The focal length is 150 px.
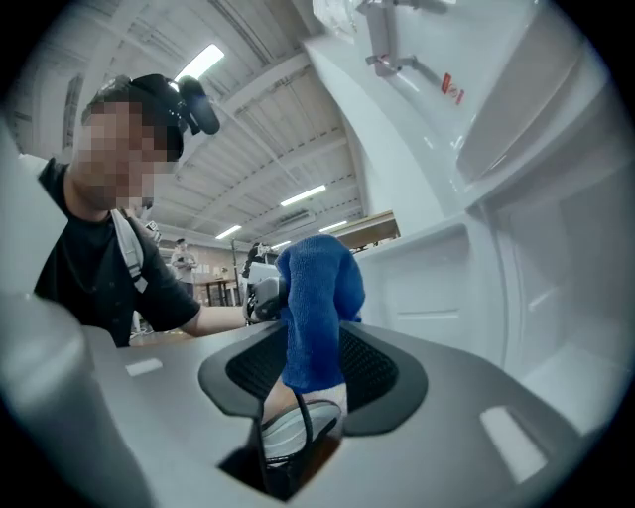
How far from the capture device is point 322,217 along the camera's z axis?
5.231m

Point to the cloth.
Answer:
[316,297]

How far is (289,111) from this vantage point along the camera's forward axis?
1.970m

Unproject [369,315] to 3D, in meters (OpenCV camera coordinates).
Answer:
(0.138, 0.166, 0.344)

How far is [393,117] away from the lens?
1.223 ft

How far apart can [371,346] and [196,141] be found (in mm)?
2855

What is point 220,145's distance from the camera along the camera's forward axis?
2.198 m

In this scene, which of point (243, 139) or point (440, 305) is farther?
point (243, 139)

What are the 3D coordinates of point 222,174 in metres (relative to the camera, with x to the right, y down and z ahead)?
(-2.057, -1.673, 2.883)

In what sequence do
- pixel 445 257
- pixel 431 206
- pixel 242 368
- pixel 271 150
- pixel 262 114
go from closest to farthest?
pixel 242 368
pixel 445 257
pixel 431 206
pixel 262 114
pixel 271 150

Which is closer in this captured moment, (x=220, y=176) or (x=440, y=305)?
(x=440, y=305)

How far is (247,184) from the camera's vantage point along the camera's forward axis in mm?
3240

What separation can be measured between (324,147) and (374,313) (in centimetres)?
309.8

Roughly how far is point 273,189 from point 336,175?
1.724m

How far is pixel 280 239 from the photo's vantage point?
544.1cm

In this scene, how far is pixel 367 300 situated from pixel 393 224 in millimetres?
1211

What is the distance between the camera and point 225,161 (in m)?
2.586

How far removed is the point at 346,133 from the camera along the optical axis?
7.336 feet
